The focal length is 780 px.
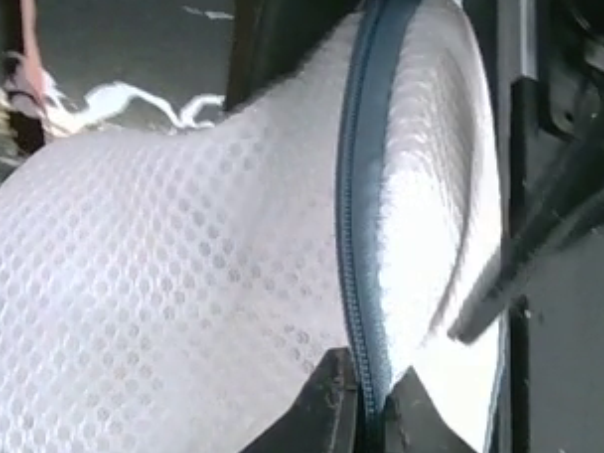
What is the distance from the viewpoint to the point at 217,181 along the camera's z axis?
17.2cm

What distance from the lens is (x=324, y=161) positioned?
6.35 inches

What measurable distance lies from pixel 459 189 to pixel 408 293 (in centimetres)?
3.7

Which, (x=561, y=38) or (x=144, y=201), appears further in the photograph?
(x=561, y=38)

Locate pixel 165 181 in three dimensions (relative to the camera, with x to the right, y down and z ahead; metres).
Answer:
(-0.030, -0.010, 0.177)

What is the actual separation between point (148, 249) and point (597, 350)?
299mm

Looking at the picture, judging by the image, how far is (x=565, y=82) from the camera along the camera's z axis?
0.436m

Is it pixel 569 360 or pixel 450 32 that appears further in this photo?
pixel 569 360

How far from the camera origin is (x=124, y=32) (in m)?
0.326

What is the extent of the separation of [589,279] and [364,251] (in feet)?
1.034

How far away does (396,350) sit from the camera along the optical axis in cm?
12.3

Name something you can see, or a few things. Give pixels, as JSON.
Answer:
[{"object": "grey zip band", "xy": [360, 191]}]

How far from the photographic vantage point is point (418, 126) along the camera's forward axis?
148mm

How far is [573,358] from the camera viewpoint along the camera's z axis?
38.6 centimetres

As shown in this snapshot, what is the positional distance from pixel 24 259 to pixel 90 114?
5.69 inches

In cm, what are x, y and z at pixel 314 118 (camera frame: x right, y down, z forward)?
(0.3, -2.3, 16.8)

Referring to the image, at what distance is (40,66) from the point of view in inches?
12.06

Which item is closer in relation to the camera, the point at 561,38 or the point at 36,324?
the point at 36,324
